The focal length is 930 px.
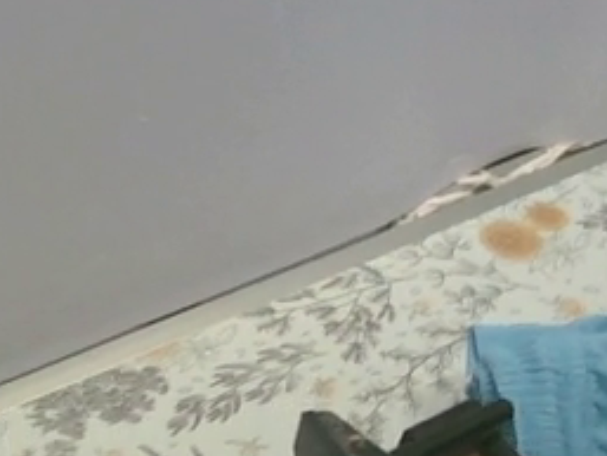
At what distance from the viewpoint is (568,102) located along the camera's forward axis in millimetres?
745

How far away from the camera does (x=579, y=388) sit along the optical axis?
477mm

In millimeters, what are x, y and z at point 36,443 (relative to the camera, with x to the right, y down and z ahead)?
(-144, 116, 480)

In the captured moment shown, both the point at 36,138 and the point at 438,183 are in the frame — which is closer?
the point at 36,138

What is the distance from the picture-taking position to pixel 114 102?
0.481 metres

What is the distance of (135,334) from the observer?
56.6 centimetres

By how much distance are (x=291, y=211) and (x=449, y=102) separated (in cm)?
13.3

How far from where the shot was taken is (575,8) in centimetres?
67.7

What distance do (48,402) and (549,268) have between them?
0.337 meters

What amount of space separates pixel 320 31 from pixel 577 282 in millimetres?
236

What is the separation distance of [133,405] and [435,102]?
291mm

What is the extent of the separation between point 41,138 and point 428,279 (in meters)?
0.273

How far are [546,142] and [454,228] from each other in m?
0.146

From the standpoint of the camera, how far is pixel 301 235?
639 mm

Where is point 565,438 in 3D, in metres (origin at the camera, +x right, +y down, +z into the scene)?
(0.123, 0.101, 0.459)

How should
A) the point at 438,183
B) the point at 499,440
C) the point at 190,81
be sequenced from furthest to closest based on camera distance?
the point at 438,183 → the point at 190,81 → the point at 499,440

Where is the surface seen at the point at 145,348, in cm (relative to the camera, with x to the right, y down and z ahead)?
(-9.5, 7.2, 54.9)

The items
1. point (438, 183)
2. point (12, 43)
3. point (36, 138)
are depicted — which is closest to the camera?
point (12, 43)

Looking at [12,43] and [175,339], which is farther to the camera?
[175,339]

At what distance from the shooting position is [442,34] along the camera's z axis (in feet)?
2.007

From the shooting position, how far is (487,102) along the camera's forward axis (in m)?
0.683

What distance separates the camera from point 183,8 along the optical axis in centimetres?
47.4
